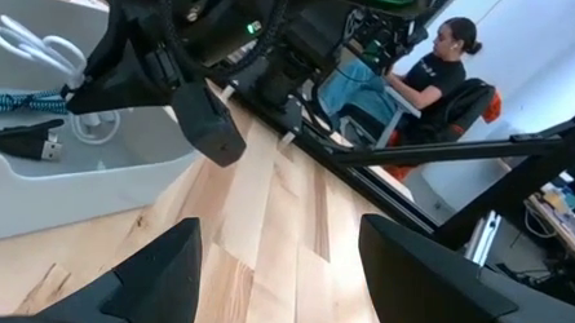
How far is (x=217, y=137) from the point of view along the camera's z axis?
223mm

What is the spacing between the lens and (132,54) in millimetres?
238

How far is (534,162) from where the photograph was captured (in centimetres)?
62.0

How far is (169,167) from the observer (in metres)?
0.274

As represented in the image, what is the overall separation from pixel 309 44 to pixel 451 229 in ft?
1.204

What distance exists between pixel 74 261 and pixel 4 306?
0.048m

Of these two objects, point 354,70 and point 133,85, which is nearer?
point 133,85

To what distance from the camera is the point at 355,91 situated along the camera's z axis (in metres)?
2.481

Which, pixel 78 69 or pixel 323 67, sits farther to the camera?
pixel 323 67

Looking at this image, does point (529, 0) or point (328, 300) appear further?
point (529, 0)

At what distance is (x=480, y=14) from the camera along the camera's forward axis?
434.7 centimetres

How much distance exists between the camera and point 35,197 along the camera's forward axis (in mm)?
196

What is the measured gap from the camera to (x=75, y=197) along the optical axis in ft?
0.732

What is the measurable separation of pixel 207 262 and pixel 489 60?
4.606 m

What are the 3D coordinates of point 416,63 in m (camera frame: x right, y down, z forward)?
(0.742, -0.569, 2.529)

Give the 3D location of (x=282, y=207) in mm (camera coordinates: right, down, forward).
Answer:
(-7, 50, 457)

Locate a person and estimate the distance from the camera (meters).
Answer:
[432, 67], 2.422 meters
